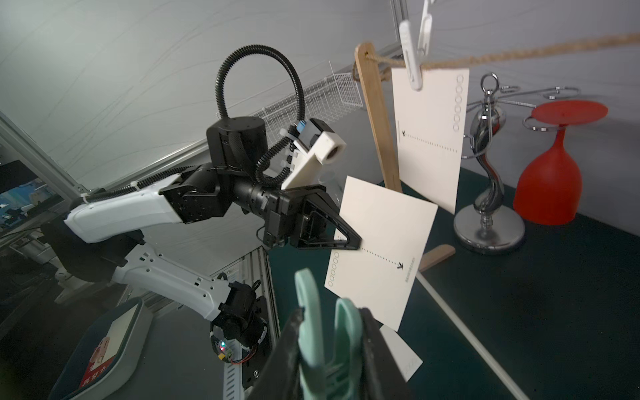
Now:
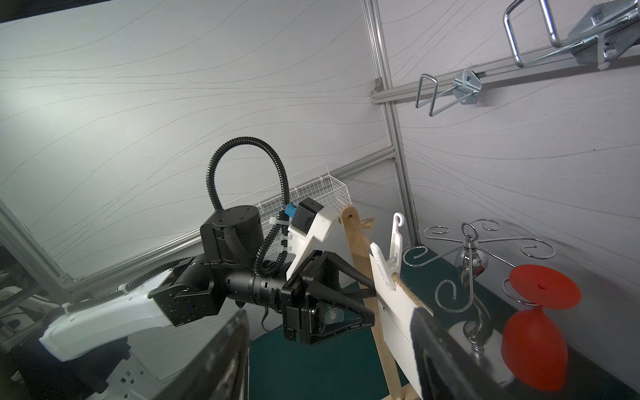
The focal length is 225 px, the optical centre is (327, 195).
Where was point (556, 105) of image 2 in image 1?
out of view
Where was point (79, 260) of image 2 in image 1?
[90, 172]
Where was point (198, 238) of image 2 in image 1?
[204, 146]
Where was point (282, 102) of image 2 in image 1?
out of view
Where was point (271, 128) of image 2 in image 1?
[267, 18]
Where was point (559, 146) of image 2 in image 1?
out of view
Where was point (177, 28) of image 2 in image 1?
out of view
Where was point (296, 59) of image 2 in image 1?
out of view
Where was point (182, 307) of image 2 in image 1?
moved
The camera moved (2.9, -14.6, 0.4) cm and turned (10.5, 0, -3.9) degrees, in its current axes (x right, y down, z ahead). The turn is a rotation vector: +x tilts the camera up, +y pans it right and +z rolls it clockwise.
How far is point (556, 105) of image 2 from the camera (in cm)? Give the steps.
Same point in image 1: out of view, so can't triangulate
Depth by eye ~ 36.4 cm
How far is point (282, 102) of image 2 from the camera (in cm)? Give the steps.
Same point in image 1: out of view, so can't triangulate
Depth by eye ~ 65.5 cm
